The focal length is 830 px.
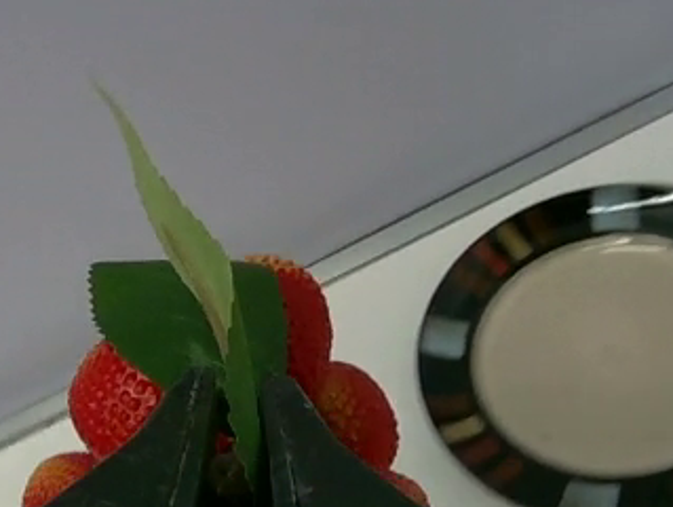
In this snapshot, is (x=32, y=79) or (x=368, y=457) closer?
(x=368, y=457)

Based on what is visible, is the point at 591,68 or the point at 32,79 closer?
the point at 32,79

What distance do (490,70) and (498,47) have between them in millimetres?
17

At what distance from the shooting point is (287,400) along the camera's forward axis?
0.13 metres

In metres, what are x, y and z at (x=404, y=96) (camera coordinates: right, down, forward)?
(0.044, -0.105, 0.570)

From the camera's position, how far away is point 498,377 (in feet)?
1.67

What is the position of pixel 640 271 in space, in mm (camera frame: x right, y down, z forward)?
(178, 11, 514)

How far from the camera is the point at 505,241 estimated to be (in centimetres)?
55.3

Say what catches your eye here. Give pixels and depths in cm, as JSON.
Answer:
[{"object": "plate", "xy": [446, 364], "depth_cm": 51.8}]

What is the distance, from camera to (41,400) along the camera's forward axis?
0.67 meters

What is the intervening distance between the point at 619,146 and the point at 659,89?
6.1 cm

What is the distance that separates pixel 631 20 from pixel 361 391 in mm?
479

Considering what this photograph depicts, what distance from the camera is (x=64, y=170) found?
52.7 centimetres

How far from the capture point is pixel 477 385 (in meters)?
0.51

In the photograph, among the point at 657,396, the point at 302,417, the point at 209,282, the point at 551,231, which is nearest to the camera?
the point at 302,417

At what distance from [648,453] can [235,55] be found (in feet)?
1.05

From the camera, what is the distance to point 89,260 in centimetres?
58.8

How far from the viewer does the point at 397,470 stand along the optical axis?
1.669 feet
